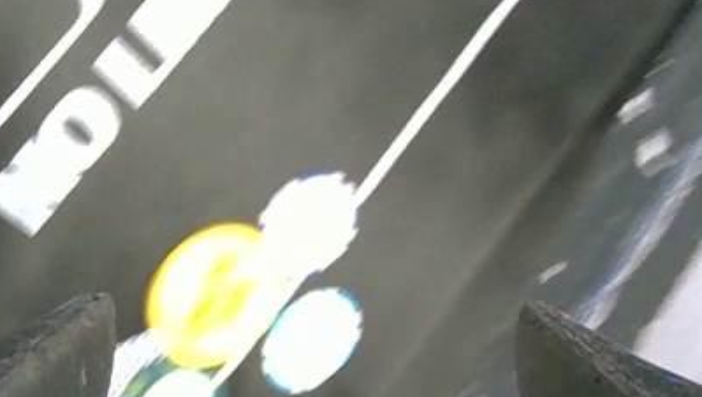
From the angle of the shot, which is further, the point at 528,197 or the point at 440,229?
the point at 528,197

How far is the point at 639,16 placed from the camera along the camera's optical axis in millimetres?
387

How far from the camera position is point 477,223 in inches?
13.93

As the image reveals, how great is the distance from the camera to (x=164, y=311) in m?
0.272

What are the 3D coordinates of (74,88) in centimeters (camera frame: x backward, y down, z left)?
(-23.8, -3.5, 8.8)

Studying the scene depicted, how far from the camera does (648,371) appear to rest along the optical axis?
0.346 ft

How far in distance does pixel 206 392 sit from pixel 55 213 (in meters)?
0.094

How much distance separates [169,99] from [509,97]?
0.530 ft

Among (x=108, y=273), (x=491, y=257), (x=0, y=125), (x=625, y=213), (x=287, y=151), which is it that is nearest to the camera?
(x=0, y=125)

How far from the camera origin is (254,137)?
27.9cm

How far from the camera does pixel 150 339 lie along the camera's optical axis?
0.272 m

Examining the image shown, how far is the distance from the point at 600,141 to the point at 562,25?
0.230 feet

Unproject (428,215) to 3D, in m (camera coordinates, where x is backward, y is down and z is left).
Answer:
(-0.335, 0.008, -0.033)

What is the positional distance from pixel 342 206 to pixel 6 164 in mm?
129

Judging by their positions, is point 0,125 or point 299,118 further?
point 299,118

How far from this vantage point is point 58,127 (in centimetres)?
23.8

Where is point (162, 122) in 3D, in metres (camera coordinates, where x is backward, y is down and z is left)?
(-0.258, -0.026, 0.064)

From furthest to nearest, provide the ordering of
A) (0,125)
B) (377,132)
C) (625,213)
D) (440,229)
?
1. (625,213)
2. (440,229)
3. (377,132)
4. (0,125)

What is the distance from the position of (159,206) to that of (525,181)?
18.1cm

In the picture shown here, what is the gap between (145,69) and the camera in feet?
0.821

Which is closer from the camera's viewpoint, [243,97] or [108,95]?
[108,95]

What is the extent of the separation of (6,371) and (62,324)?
2.4 centimetres

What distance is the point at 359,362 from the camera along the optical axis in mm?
331
